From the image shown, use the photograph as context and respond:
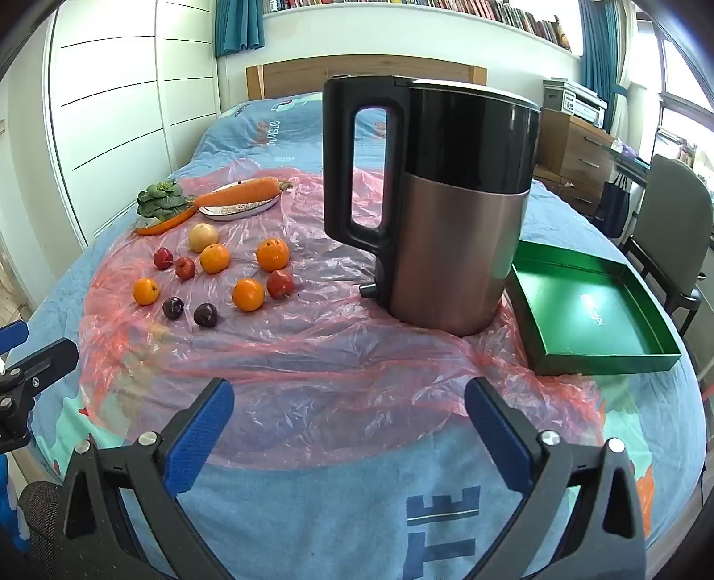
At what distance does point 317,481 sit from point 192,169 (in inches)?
43.07

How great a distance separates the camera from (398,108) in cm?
16.8

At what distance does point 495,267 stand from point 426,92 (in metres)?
0.160

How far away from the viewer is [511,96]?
126 mm

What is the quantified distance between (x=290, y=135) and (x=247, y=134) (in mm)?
222

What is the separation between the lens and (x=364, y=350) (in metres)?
0.255

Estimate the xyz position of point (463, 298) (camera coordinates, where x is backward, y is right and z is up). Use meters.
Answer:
(-0.243, 0.109, 0.001)

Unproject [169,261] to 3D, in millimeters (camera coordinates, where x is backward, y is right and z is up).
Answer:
(-376, -291, 61)

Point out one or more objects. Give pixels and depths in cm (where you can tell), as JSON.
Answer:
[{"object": "tall copper-and-black jug", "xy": [446, 200], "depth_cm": 19.1}, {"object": "chair", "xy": [670, 214]}, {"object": "pale pear", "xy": [203, 237], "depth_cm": 40.1}, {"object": "green tray", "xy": [593, 312]}]

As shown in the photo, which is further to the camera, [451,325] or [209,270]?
[209,270]

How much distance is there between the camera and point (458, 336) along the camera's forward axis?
0.272 metres

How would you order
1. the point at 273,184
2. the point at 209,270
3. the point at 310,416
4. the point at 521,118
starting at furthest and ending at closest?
the point at 273,184
the point at 209,270
the point at 310,416
the point at 521,118

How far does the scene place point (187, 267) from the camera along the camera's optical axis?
34.2 cm

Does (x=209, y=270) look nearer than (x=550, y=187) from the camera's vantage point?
Yes

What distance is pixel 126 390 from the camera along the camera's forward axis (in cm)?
21.5

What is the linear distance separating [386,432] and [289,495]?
91 millimetres

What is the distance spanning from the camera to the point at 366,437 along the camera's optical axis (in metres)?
0.194

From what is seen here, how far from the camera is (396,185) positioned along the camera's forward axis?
0.704ft
